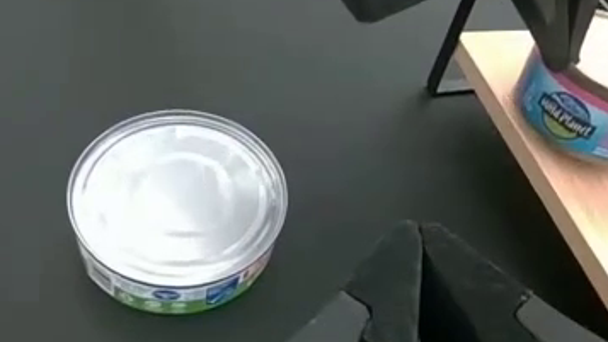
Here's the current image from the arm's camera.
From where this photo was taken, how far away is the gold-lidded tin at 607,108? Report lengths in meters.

That's 0.262 metres.

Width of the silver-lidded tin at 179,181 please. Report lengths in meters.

0.081 metres, roughly.

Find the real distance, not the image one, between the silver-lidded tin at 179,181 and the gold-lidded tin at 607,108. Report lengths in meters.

Just about 0.196 metres.

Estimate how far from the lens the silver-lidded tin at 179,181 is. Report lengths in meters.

0.228 metres or so.

